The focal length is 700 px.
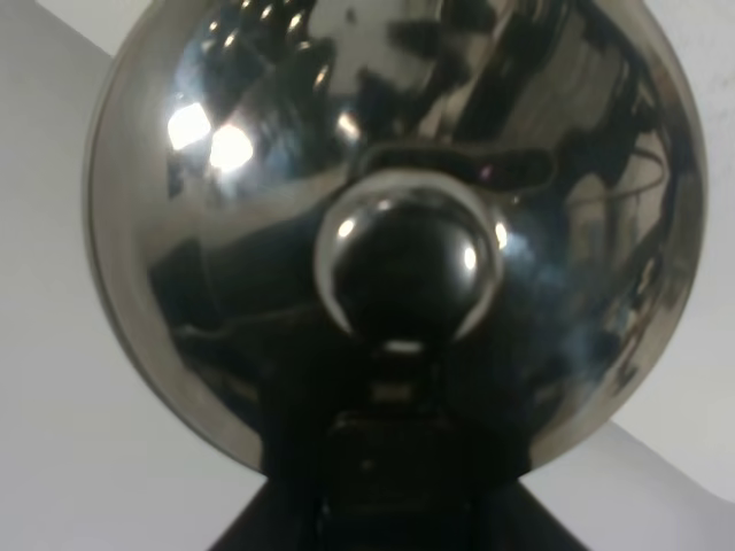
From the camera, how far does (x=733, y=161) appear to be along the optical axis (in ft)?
0.890

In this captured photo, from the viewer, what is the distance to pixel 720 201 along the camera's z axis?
293 millimetres

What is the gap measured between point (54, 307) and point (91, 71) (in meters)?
0.120

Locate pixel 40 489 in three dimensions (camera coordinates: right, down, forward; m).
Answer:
(-0.156, 0.104, 0.339)

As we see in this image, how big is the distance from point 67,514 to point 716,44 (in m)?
0.341

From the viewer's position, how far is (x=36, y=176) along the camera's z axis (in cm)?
33.9

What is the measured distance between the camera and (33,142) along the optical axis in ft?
1.114

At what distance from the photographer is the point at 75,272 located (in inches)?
13.68

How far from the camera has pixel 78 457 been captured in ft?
1.136

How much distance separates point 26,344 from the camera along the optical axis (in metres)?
0.338

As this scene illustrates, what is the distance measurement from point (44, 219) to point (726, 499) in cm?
42.6

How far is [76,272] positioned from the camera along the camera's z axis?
34.8 cm

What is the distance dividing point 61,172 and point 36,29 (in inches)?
2.78

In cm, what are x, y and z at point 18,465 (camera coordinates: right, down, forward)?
(-16.5, 9.2, 33.6)

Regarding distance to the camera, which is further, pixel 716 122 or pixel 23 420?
pixel 23 420

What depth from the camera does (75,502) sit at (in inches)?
13.57

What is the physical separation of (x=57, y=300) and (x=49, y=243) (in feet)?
0.090

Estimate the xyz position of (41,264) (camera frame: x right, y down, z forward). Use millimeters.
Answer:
(-155, -4, 338)

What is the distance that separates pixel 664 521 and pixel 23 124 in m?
0.413
